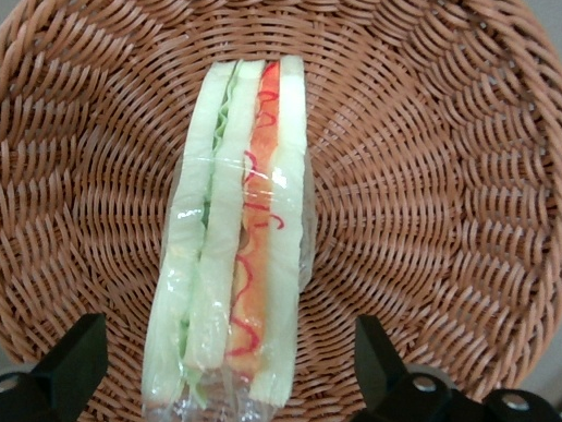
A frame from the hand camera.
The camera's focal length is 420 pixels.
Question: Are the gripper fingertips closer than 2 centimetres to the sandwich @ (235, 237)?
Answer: No.

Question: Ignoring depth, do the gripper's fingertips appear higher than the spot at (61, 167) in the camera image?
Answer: No.

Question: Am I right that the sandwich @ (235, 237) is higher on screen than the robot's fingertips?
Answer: Yes.

